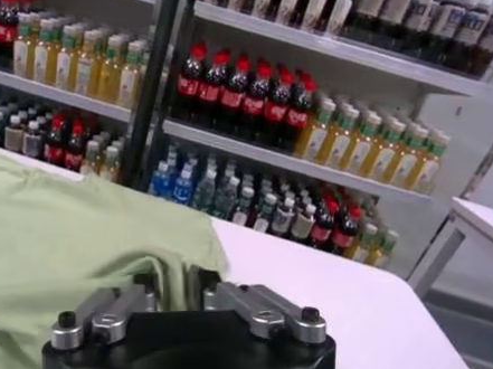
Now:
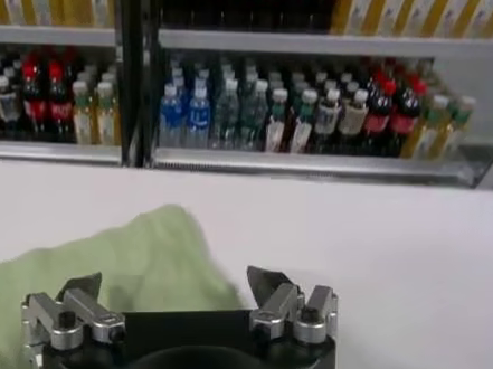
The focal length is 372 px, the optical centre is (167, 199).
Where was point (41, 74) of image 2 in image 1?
[66, 128]
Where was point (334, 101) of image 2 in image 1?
[289, 207]
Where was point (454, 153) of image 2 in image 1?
hidden
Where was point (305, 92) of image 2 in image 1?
[268, 195]
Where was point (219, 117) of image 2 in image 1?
[197, 197]
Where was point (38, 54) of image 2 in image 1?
[67, 113]
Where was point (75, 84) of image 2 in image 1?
[90, 142]
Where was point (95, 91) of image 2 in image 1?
[104, 152]
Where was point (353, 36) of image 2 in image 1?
[309, 161]
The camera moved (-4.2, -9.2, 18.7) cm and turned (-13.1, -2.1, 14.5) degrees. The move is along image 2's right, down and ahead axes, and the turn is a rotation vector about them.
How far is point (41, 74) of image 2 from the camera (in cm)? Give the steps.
Same point in image 1: (66, 128)
Lens distortion: small
With the camera's turn undone = (66, 128) rotated by (13.1, 2.1, -14.5) degrees = (48, 65)
Shift in y = 65 − 74 = -9 px, too small to triangulate
Estimated depth ≈ 104.1 cm
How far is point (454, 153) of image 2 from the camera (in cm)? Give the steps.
Same point in image 1: hidden, so can't triangulate
Estimated depth ≈ 106.8 cm
